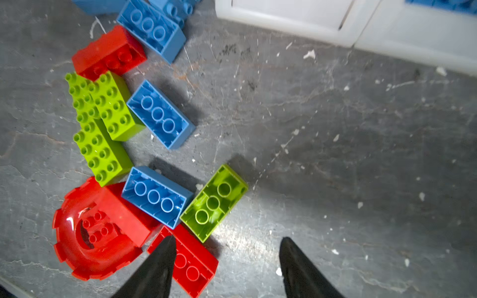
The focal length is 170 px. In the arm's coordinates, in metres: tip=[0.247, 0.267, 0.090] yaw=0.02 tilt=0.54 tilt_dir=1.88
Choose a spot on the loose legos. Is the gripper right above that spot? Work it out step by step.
Loose legos: pixel (154, 196)
Spot straight below the gripper: (240, 205)
Offset right in the image: about -0.086 m
Offset up in the image: about 0.010 m
Image right, in the arm's axes = (cos(yaw), sin(yaw)) = (cos(0.02), sin(0.02)) = (1.000, 0.020)
Image up, in the arm's axes = (-sin(yaw), cos(yaw)) = (-0.020, 1.000)
Move = offset right * image right + offset up * image up = -0.086 * (1.000, 0.020) + 0.010 * (-0.020, 1.000) = (-0.086, 0.008) m
Target = tip + move = (0.247, 0.267) + (-0.086, 0.008) = (0.161, 0.275) m
Length of the move = sqrt((-0.086)^2 + 0.008^2) = 0.086 m
Lined up (within 0.02 m)? 0.086 >= 0.02, so no
